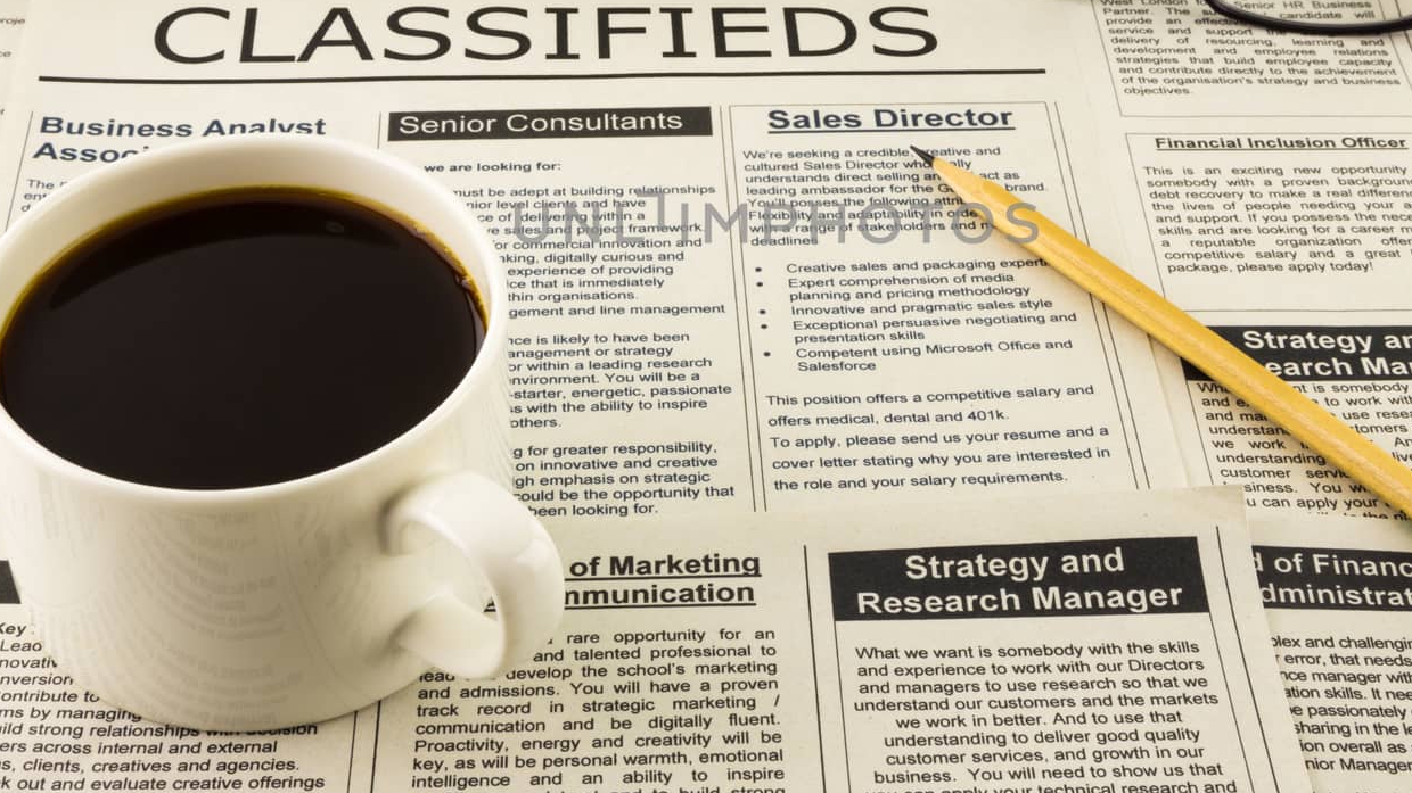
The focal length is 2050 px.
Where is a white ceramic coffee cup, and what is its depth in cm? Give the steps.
Position in the image: (273, 545)
Edges: (16, 223), (465, 676)
Size in pixels = sqrt((465 - 16)^2 + (676 - 223)^2) = 638 px
Physical size: about 9.4 cm
Distance from the camera = focal length * physical size / size in pixels = 2050 * 9.4 / 638 = 30.2 cm
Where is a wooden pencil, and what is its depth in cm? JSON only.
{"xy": [1273, 397], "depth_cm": 37.9}
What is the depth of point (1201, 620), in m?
0.350
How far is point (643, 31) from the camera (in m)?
0.444
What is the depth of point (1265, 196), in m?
0.424
